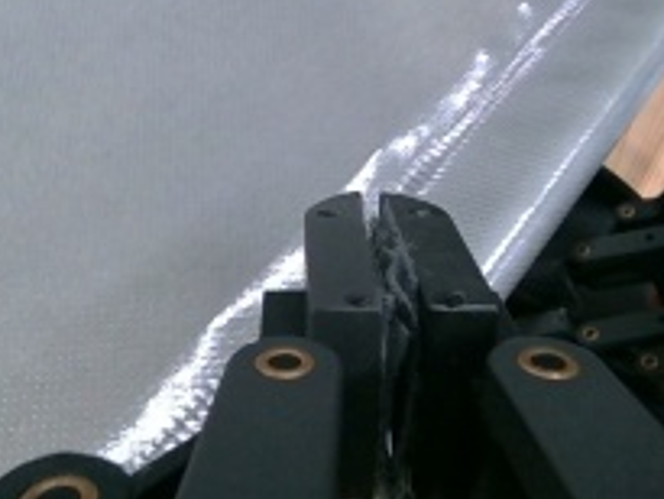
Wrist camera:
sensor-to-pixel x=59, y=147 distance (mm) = 170
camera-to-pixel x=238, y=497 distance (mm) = 58
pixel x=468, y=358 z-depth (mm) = 83
